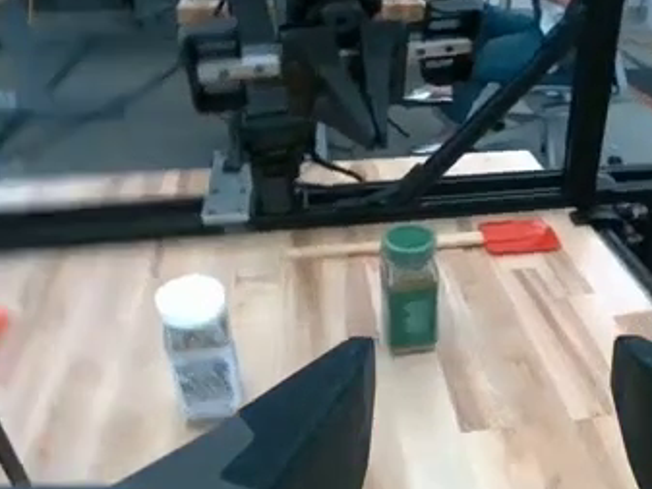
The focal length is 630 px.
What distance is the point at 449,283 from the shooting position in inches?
24.55

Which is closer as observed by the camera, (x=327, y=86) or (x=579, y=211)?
(x=327, y=86)

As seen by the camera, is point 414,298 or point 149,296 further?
point 149,296

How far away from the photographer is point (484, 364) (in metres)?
0.52

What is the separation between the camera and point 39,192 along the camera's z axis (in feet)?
2.82

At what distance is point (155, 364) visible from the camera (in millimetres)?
564

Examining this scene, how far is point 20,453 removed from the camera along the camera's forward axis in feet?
1.62

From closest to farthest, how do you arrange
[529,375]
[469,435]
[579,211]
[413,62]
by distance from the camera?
[413,62] < [469,435] < [529,375] < [579,211]

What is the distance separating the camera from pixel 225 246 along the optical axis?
2.376ft

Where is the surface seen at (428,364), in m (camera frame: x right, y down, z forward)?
(0.088, 0.102, 0.527)

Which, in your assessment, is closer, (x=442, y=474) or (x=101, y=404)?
(x=442, y=474)

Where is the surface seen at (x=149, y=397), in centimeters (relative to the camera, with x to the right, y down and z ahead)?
(-13.7, 12.2, 53.0)

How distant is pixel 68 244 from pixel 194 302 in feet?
1.15

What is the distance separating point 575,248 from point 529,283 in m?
0.09

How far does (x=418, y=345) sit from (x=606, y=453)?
17.8cm

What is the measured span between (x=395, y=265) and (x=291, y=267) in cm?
19.8

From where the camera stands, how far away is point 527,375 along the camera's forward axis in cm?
50.1

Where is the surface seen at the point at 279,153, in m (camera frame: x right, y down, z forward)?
(-0.047, -0.098, 0.702)

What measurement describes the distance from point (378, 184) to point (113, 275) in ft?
1.00

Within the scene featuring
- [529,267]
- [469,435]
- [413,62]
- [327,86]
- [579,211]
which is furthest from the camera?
[579,211]

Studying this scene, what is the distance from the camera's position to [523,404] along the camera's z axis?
0.47 metres

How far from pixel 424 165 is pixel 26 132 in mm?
3000

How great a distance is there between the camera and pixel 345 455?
3.34 inches
